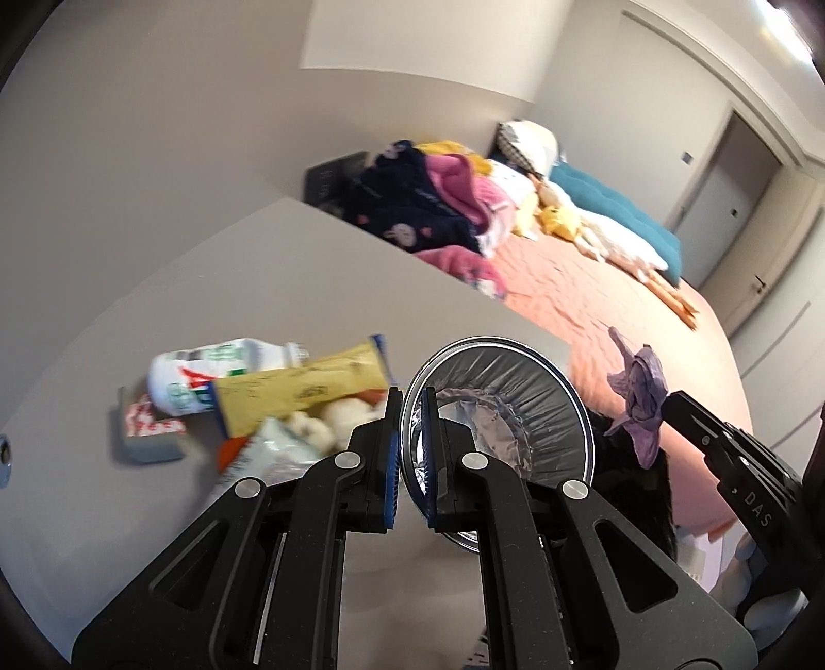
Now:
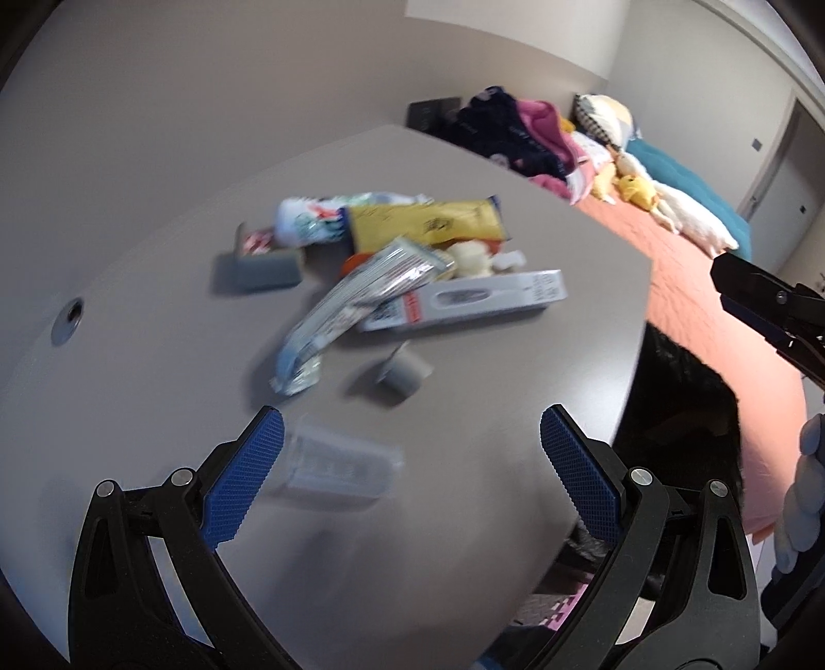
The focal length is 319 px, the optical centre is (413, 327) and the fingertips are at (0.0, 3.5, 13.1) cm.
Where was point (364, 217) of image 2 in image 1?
[231, 394]
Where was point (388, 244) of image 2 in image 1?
[259, 427]
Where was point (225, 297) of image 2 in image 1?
[124, 467]
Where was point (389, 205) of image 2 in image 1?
[256, 373]
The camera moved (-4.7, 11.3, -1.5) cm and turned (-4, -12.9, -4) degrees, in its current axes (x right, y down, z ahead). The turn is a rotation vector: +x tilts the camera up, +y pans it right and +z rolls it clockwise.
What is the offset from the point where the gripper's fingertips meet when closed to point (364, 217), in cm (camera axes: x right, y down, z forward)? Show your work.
Same point in image 1: (231, 394)
Lens distortion: too large to triangulate
Estimated depth ≈ 24.1 cm
Right of the camera ≈ -3.9 cm
Down from the camera ≈ -8.8 cm
From the fingertips = (right, down, depth) - fingertips = (-3.9, -8.8, 24.1) - (0.0, 3.5, 13.1) = (-3.9, -12.3, 11.0) cm
Is that point where the fingertips would close? no
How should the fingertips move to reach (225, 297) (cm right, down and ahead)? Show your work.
Same point in image 1: (124, 467)
Lens distortion: too large to triangulate
Estimated depth ≈ 23.4 cm
Right of the camera ≈ -15.8 cm
Down from the camera ≈ -2.5 cm
From the fingertips = (right, down, depth) - fingertips = (-15.8, -2.5, 23.4) - (0.0, 3.5, 13.1) = (-15.8, -6.0, 10.3) cm
Is that point where the fingertips would close? no
